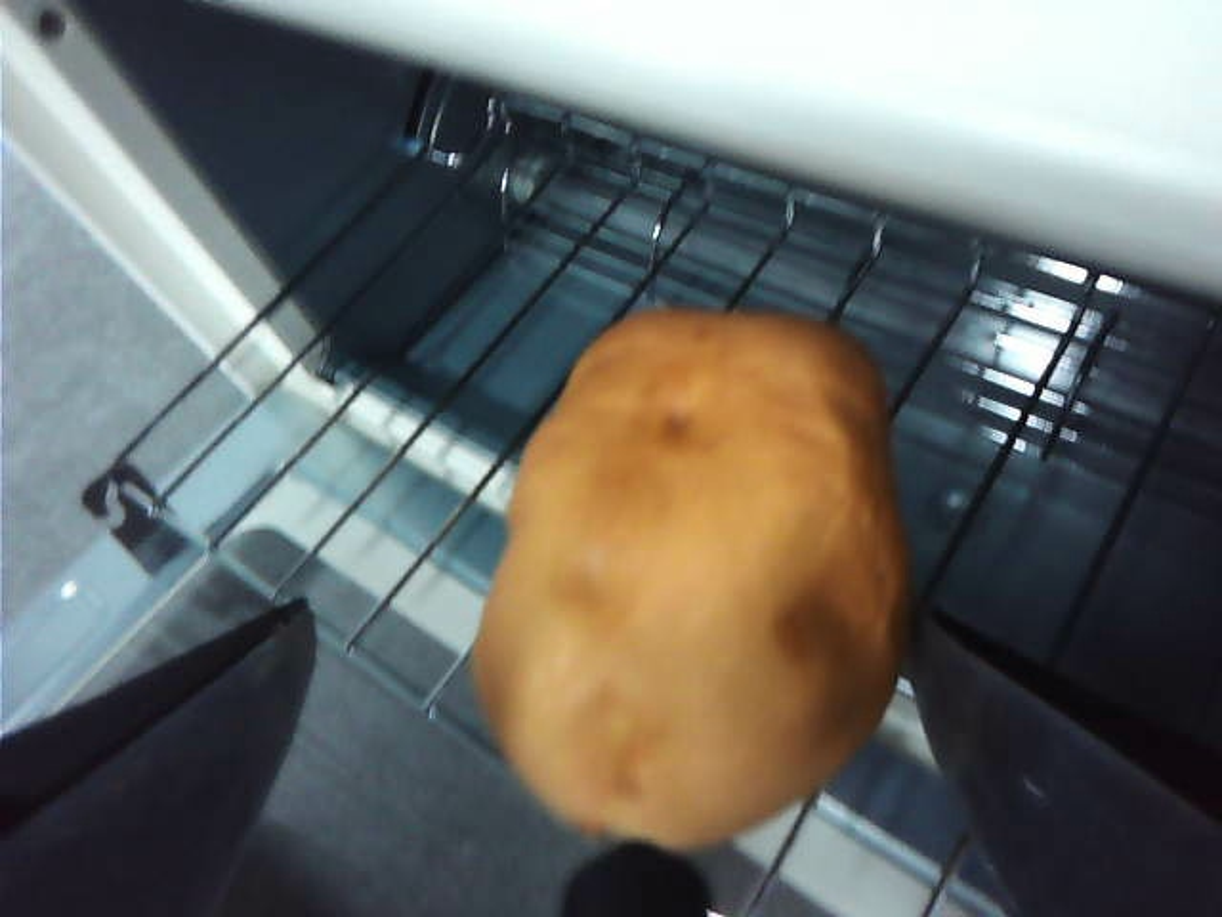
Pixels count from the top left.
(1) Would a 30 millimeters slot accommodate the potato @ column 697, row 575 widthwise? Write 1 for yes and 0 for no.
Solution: 0
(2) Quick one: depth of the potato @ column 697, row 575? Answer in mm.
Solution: Approximately 112 millimeters.
